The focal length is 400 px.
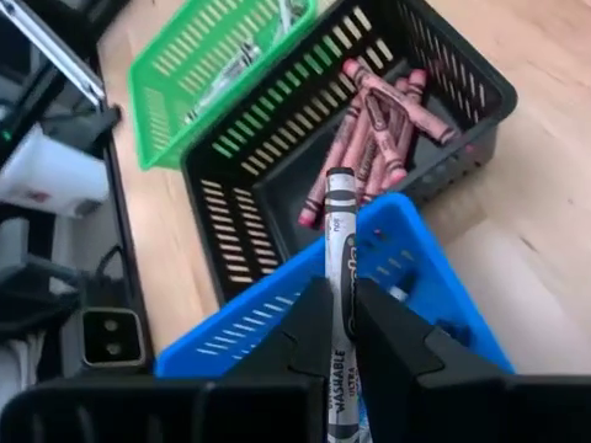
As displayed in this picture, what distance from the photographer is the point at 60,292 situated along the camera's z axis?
76.2 centimetres

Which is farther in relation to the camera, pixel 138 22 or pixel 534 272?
pixel 138 22

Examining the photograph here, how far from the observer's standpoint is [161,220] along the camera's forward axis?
33.5cm

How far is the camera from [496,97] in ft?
0.469

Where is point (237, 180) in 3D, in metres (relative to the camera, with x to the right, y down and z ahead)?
(-0.038, -0.027, 0.265)

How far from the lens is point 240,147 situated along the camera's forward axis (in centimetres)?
25.1

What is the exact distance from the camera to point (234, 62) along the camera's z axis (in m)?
0.318

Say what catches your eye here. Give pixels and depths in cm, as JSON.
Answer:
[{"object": "grey crayon", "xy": [340, 234], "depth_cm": 10.6}]

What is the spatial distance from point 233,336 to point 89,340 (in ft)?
0.417

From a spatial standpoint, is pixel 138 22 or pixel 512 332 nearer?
pixel 512 332

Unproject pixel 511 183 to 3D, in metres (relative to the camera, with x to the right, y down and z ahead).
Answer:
(0.099, -0.017, 0.179)

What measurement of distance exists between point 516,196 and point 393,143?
0.204 feet

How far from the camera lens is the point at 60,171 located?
5.927 ft

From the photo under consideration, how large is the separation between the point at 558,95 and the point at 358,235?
0.378 feet

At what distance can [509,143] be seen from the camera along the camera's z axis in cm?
18.5

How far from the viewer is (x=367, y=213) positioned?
0.502 ft

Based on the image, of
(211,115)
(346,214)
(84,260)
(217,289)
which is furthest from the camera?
(84,260)
